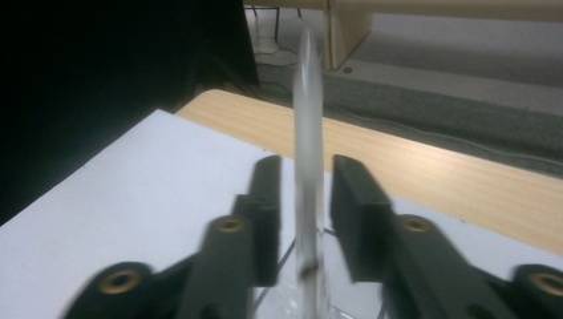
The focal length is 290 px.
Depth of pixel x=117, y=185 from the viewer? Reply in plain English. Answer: About 12.7 inches from the camera.
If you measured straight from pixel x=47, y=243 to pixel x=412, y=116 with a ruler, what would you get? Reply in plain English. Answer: Looks like 53.2 inches.
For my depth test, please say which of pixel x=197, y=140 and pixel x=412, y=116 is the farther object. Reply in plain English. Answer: Pixel x=412, y=116, it's more distant.
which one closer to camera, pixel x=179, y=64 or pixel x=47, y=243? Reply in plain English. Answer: Pixel x=47, y=243 is the nearer one.
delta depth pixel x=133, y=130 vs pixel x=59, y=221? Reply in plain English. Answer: 3.7 inches farther.
